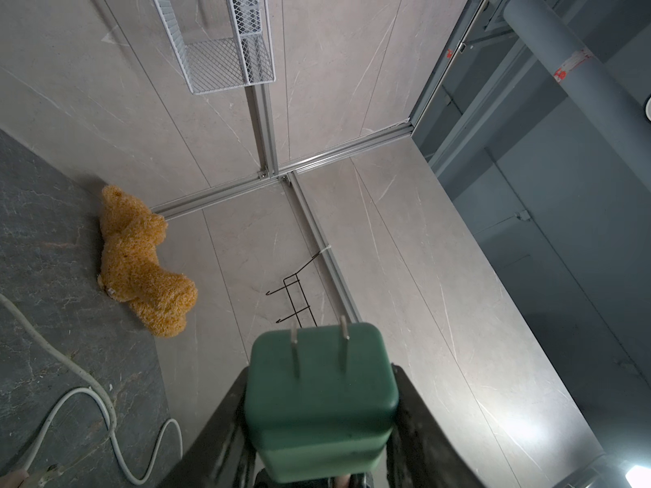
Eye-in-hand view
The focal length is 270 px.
How long would a straight line from the spot at (141, 345) to the spot at (191, 347) be? (in centimeters) Number only. 13.5
So how far is the green wall adapter @ (320, 392) from the spot at (32, 17)? (in centimeters) Number only. If something is missing from the image, reply "None". 55.4
Tell me the distance between the spot at (22, 254) and the spot at (583, 436). (in centimeters) Number only. 120.2
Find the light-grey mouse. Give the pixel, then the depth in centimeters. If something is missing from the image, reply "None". None
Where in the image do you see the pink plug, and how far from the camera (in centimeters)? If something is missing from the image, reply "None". None
